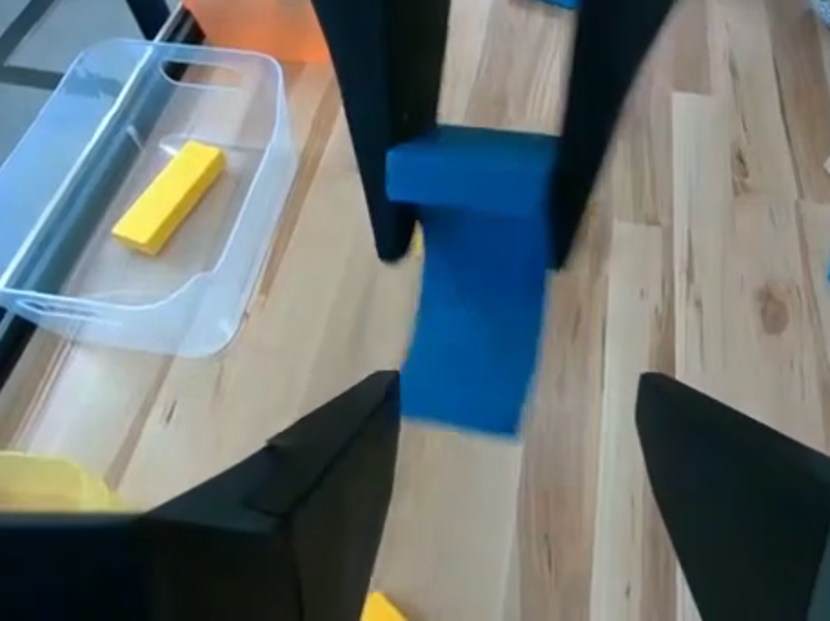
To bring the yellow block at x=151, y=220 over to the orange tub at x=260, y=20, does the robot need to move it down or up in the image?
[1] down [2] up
[2] up
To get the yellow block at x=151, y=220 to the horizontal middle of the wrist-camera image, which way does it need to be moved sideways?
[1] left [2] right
[2] right
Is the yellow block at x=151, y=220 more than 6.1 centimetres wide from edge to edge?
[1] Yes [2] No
[2] No
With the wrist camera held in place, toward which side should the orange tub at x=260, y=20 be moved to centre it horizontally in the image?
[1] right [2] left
[1] right
